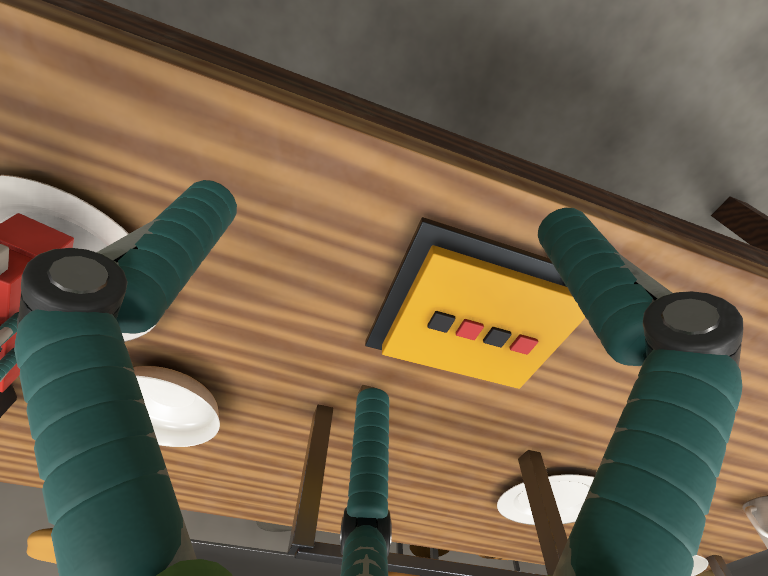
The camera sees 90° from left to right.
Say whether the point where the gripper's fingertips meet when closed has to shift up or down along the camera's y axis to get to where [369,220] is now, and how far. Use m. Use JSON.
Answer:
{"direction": "up", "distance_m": 0.081}

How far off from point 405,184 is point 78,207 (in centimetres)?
37.0

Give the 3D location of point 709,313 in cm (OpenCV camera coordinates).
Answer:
(5.6, 0.4, 6.6)

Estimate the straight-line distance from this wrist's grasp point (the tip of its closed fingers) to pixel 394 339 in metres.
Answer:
0.394

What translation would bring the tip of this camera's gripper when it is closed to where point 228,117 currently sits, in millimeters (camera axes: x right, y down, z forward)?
(-156, -172, 257)

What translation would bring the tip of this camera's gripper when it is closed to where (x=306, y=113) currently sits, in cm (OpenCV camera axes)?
(-7.7, -17.5, 25.4)

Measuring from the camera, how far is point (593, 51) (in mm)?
1069

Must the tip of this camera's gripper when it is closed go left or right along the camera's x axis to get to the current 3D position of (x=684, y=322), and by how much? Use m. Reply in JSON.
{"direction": "right", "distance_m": 0.052}

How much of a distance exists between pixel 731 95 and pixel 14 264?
1.667 metres

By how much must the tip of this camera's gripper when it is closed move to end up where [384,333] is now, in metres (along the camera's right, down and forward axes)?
(0.001, 0.064, 0.419)

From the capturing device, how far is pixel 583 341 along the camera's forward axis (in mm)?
576

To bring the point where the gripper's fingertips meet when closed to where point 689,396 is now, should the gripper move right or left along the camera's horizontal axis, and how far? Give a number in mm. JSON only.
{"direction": "right", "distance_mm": 48}

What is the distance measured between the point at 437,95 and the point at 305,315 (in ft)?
2.934

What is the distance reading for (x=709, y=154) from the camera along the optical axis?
1.238 meters

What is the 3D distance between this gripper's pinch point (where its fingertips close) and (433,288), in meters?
0.337

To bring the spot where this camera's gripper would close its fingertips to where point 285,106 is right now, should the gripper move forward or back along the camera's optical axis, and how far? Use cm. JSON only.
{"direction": "forward", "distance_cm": 25.0}

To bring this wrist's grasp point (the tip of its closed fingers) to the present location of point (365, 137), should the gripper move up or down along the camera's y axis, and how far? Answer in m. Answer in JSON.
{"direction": "up", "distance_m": 0.156}

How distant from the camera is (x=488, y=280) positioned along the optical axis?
0.452 m

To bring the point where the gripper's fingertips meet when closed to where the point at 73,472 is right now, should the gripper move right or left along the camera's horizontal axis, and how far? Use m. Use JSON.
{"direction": "left", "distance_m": 0.040}

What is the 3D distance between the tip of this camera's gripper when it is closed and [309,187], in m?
0.333
